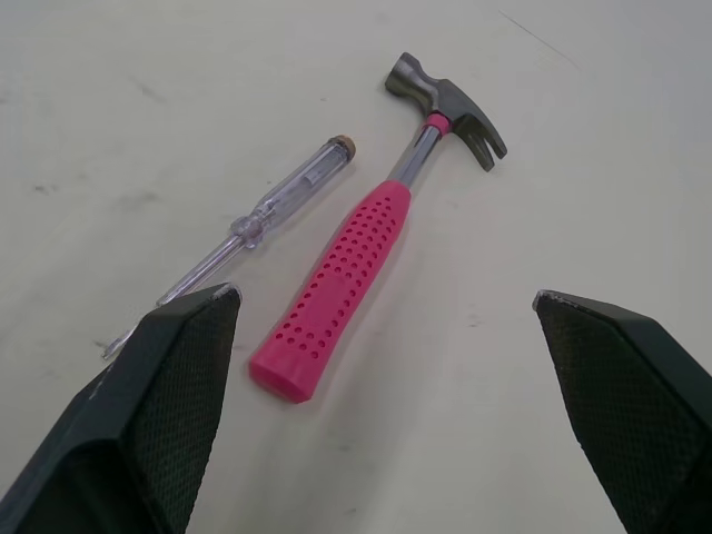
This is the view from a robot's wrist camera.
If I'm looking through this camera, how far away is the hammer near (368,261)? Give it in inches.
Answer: Somewhere near 7 in.
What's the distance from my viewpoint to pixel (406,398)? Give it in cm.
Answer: Looks like 17 cm.
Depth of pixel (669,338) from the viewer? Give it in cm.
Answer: Looks like 7 cm.
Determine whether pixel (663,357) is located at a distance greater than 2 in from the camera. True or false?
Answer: true
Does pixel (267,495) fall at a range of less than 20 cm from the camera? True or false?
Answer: true
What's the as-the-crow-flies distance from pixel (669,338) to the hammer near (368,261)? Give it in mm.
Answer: About 115 mm.
